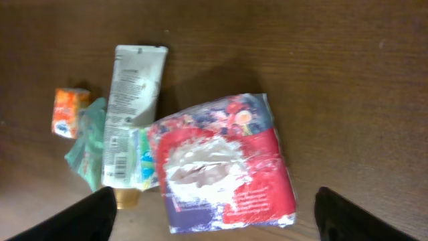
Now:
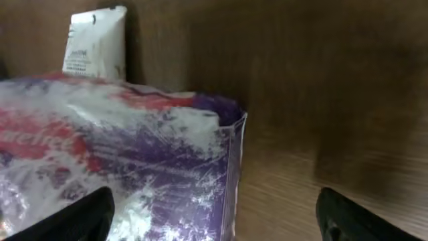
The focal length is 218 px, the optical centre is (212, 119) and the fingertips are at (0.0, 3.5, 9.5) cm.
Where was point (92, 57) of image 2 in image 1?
[142, 75]
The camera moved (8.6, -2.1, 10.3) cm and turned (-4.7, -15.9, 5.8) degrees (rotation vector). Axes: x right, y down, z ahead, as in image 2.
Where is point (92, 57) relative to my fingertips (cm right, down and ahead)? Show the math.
In image 1: (142, 75)
Lens distortion: small
With the camera's turn undone = (142, 75) rotated by (4.7, 15.9, -5.8) degrees = (199, 63)
Disparity in x = 199 − 92 = 107 px
Pixels from centre = 199 − 212 = -13 px
Depth = (focal length × move right − pixels from centre × move ahead) / disparity = (218 × 8.6 − (-13) × 10.3) / 107 = (1874.8 − (-133.9)) / 107 = 2008.7 / 107 = 18.8 cm
Right of the camera = (x − centre x) × depth / focal length = (92 − 212) × 18.8 / 218 = -10.3 cm
Down from the camera = (y − centre y) × depth / focal length = (57 − 119) × 18.8 / 218 = -5.3 cm
From the fingertips = (right, down, depth) − fingertips = (-10.3, -5.3, 18.8) − (0.0, 3.5, 9.5) = (-10.3, -8.8, 9.3) cm
Would the fingertips close on that exact spot? no
